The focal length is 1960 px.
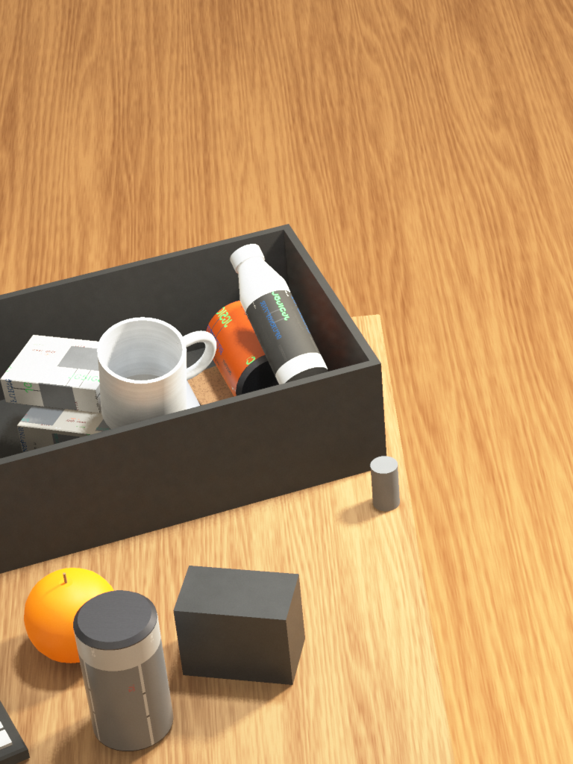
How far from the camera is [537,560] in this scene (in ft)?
8.61

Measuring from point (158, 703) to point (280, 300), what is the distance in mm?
422

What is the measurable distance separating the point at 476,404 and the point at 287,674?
1340mm

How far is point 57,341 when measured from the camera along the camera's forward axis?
6.098 ft

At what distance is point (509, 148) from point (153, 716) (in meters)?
2.11

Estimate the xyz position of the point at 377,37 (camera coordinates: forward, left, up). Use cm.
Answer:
(387.8, -17.9, 68.2)

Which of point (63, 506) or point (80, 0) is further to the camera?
point (80, 0)

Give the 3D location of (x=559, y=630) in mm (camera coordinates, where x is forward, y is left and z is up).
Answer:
(2515, -350, -319)

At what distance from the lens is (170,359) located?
1.78 meters

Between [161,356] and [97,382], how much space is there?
0.07 metres

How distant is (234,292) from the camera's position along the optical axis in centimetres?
198.3

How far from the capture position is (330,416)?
1783 millimetres

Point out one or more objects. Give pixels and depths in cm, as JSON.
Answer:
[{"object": "box", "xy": [55, 374], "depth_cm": 181.3}, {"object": "block", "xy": [239, 624], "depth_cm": 159.0}]

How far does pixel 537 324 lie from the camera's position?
3057mm

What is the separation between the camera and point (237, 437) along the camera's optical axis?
1.76 m

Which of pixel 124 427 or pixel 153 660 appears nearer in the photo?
pixel 153 660

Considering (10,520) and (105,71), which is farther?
(105,71)

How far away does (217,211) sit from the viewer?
3399 millimetres
